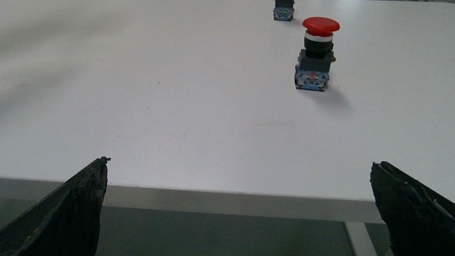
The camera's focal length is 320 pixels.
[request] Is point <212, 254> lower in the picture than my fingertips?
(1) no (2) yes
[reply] 2
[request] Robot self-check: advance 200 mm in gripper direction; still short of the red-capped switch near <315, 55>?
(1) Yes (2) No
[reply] 1
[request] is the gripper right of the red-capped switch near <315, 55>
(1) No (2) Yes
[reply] 1
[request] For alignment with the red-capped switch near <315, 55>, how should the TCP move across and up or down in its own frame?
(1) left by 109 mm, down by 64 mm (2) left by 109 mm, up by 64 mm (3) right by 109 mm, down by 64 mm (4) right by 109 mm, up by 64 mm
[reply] 3
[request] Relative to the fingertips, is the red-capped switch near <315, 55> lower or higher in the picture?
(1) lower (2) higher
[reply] 2
